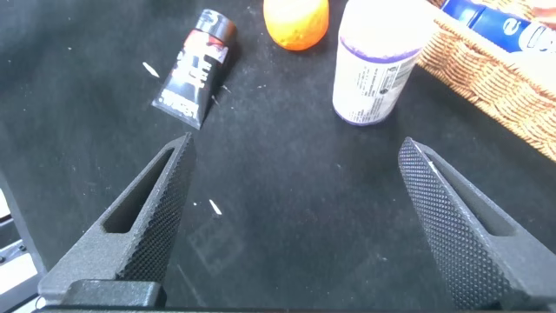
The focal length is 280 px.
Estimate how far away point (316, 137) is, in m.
0.302
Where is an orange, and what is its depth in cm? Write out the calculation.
Location: (296, 17)
Edge pixels: (266, 25), (327, 25)
Size in the image = 327 - 266 = 61 px
Real size: about 6.8 cm
Depth = focal length * real size / size in the image = 280 * 6.8 / 61 = 31.2 cm
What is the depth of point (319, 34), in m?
0.314
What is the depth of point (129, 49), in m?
0.387
